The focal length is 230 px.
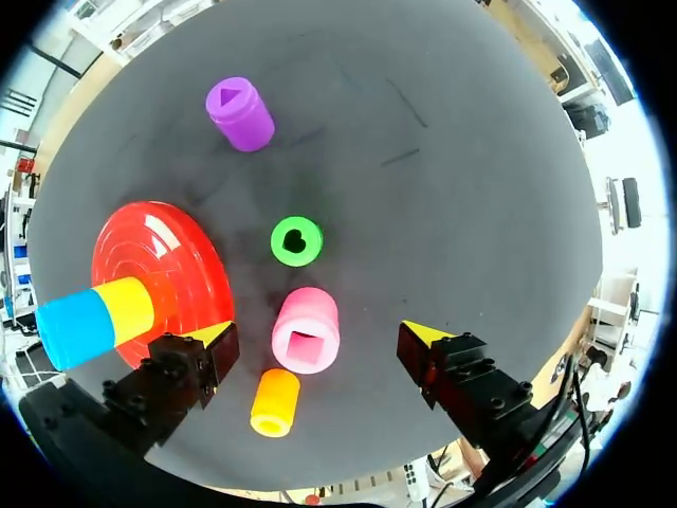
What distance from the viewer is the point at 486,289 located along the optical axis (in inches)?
6.40

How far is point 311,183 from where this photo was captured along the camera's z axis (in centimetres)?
15.5

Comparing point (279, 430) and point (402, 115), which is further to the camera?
point (402, 115)

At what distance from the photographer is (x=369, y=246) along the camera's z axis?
15.8 cm

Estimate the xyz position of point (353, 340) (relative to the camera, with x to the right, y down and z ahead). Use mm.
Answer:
(22, 72, 161)

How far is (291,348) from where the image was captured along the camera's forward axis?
10.9cm

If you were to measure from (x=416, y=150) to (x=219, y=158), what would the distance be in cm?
15.6

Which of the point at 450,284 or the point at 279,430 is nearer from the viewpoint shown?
the point at 279,430

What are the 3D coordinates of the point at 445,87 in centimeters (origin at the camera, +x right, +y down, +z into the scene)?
(11.7, -15.6, 15.3)

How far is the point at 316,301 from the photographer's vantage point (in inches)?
5.29

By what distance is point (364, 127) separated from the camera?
0.154 m

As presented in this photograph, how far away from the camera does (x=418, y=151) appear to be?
0.511ft

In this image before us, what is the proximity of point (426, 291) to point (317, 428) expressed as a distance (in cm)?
16.7

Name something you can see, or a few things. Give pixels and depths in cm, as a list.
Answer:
- pink cylinder [305, 330]: 10.4 cm
- purple cylinder [240, 114]: 10.6 cm

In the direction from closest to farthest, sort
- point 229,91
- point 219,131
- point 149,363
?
1. point 149,363
2. point 229,91
3. point 219,131

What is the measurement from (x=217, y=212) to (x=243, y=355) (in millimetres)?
116

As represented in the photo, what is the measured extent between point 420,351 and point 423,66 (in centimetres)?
24.1

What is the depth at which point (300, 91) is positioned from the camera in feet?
0.497
